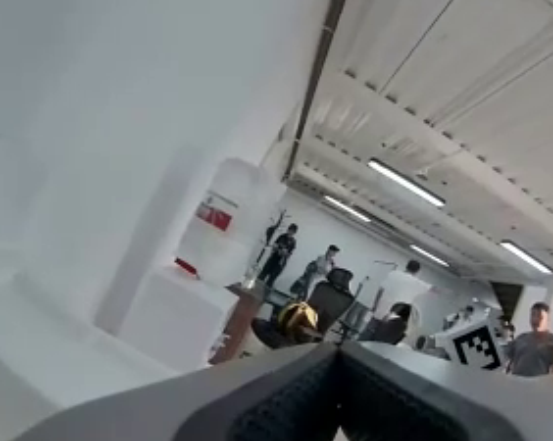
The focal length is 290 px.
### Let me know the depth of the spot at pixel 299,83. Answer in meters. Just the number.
2.729

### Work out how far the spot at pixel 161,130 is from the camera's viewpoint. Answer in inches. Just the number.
37.5

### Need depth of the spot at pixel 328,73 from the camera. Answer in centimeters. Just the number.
276.3

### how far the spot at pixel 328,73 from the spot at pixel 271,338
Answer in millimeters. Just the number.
2579

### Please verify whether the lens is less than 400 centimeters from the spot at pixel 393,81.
Yep.

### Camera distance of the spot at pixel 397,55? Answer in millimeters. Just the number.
2186

